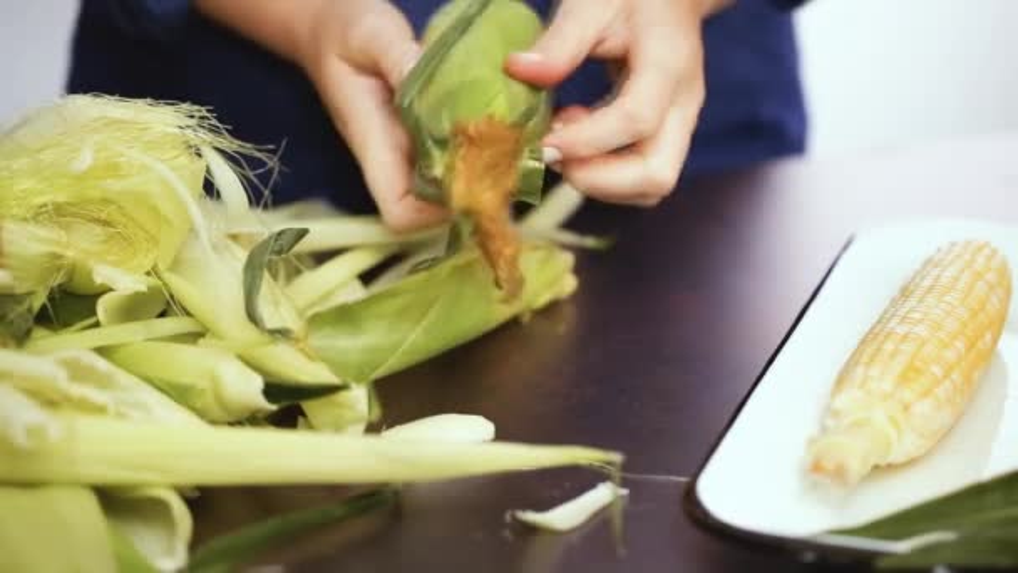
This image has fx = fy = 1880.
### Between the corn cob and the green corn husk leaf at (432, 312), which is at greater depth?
The farther one is the green corn husk leaf.

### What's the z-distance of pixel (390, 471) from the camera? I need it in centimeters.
Looks like 91.5 centimeters.

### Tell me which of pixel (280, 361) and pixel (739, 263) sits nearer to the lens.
I'd say pixel (280, 361).

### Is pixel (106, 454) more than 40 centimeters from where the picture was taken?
Yes

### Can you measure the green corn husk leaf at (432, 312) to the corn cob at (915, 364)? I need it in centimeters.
Around 29.3 centimeters.

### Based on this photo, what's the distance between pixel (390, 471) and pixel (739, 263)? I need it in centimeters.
My estimate is 46.2 centimeters.

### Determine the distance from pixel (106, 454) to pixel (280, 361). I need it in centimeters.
They're about 14.3 centimeters apart.

